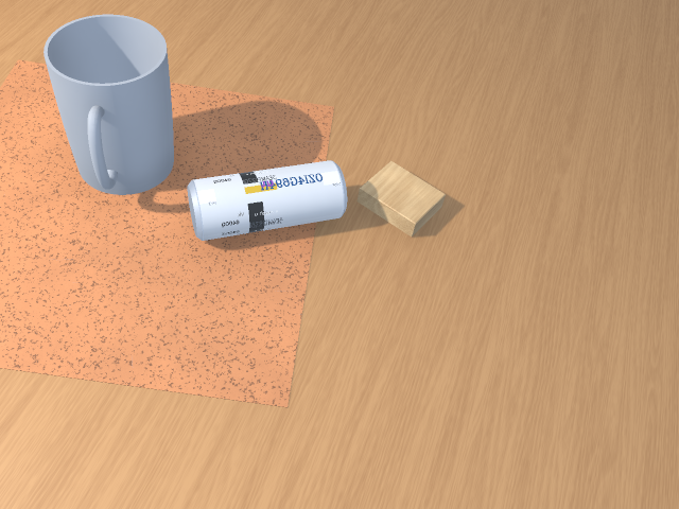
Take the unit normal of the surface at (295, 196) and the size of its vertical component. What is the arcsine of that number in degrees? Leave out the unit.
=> 46
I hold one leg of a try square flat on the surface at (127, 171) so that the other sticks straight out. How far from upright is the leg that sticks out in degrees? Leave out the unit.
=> 87
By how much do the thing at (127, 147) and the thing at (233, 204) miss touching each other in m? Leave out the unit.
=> 0.04
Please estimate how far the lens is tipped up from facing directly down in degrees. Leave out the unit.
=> 39
